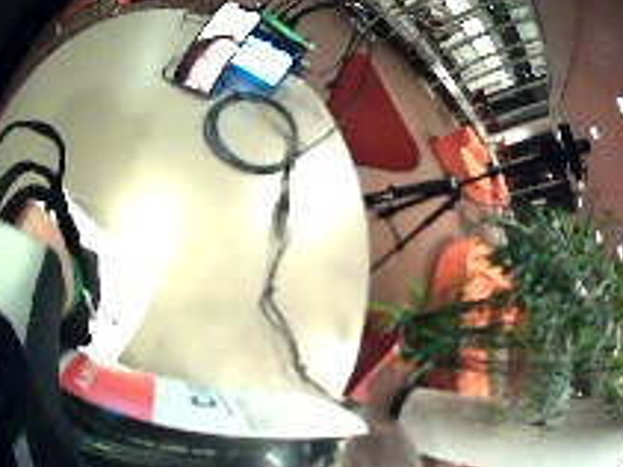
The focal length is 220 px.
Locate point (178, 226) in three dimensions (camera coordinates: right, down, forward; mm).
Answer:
(-162, -13, 250)

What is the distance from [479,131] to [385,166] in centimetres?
433.0

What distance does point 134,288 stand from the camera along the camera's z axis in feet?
0.66

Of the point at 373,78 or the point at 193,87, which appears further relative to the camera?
the point at 373,78

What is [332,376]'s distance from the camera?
0.993 ft

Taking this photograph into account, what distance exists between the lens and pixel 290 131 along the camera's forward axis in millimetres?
394

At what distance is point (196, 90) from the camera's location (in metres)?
0.30

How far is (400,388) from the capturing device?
1.31 metres

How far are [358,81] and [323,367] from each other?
2.757 ft

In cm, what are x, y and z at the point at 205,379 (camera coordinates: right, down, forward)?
(-13.1, 17.2, 21.8)

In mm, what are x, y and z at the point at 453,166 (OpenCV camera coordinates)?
(1743, -876, 2447)

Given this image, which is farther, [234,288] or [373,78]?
[373,78]

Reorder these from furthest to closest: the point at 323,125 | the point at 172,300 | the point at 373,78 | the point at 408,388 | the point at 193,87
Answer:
1. the point at 408,388
2. the point at 373,78
3. the point at 323,125
4. the point at 193,87
5. the point at 172,300

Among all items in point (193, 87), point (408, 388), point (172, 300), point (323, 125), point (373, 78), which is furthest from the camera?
point (408, 388)

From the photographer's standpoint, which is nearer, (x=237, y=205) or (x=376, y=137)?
(x=237, y=205)

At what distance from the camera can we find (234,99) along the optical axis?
342 millimetres

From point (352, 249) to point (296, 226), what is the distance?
11.5 centimetres

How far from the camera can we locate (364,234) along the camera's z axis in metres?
0.42

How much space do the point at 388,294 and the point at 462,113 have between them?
419.4 cm

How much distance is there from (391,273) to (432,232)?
0.81 m

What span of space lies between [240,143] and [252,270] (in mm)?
195

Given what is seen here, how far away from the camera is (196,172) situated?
280 millimetres

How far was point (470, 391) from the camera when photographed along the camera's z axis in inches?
43.44
